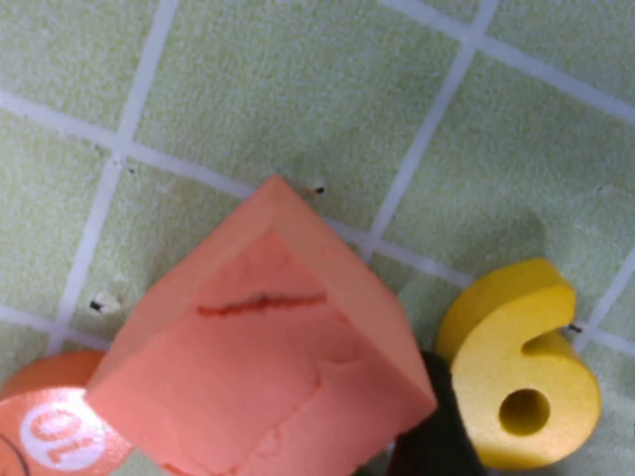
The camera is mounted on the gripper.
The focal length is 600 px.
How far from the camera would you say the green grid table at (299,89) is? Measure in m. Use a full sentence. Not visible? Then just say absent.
The photo places the green grid table at (299,89) at a depth of 0.105 m.

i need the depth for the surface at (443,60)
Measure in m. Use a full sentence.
From the viewpoint of this photo, the surface at (443,60) is 0.105 m away.

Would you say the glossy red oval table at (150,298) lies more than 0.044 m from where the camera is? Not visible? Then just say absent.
absent

